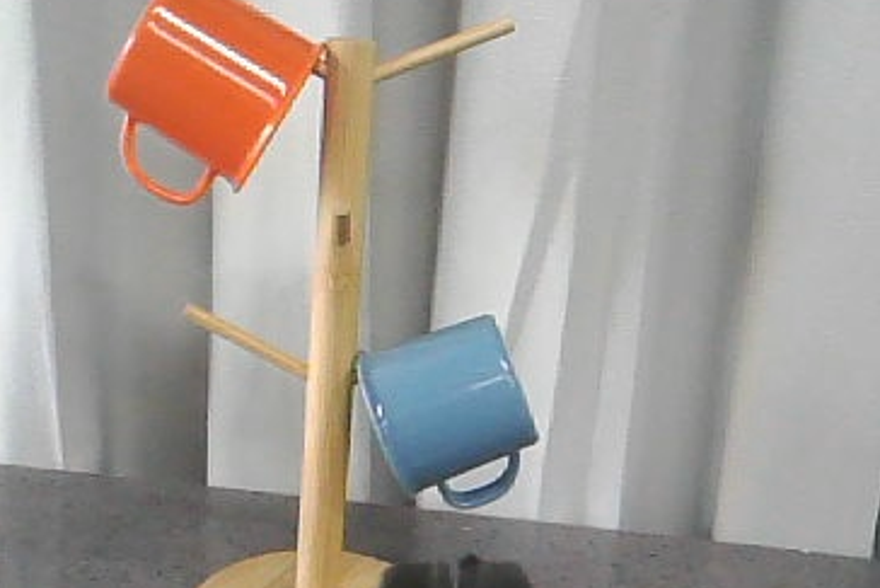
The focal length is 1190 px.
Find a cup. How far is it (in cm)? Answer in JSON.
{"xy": [443, 395], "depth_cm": 52.9}
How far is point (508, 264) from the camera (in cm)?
66.9
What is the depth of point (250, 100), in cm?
47.6
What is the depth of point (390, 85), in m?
0.669
